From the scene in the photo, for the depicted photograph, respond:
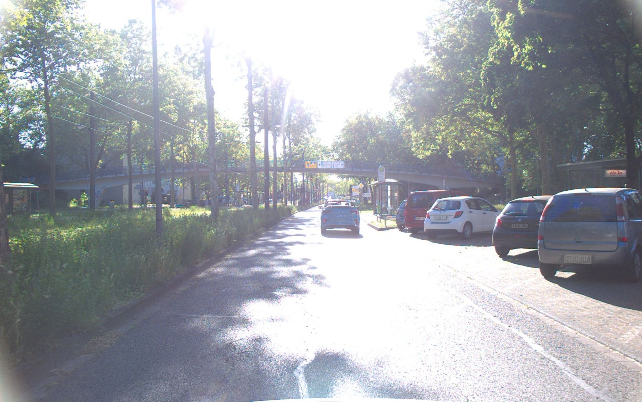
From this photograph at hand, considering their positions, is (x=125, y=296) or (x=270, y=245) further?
(x=270, y=245)

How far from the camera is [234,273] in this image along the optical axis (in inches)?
437

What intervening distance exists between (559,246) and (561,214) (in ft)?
1.95

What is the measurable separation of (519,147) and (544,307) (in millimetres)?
44683

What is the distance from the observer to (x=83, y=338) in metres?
5.38

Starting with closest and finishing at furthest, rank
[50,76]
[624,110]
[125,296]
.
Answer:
[125,296] → [624,110] → [50,76]

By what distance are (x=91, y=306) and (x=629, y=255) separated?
844cm

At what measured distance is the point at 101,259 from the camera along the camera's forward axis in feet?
25.4

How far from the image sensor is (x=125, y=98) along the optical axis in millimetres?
38706

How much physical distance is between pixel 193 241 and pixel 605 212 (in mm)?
8003

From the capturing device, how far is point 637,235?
30.6 ft

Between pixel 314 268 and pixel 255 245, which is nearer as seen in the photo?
pixel 314 268

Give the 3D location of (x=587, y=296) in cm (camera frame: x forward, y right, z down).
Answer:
(835, 405, 146)

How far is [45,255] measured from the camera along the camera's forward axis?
21.9ft

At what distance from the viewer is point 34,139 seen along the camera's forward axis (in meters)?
79.3

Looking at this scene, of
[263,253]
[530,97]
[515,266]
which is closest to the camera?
[515,266]

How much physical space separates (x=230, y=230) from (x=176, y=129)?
127 ft

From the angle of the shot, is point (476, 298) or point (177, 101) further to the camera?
point (177, 101)

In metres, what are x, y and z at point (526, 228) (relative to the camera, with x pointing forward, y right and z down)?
(13.44, 4.97, 0.74)

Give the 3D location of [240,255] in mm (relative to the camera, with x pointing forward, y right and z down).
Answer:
(14658, -2329, 1485)

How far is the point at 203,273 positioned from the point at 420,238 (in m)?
11.5

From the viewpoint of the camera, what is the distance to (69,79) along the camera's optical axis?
30.8 m

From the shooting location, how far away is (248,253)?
1515cm
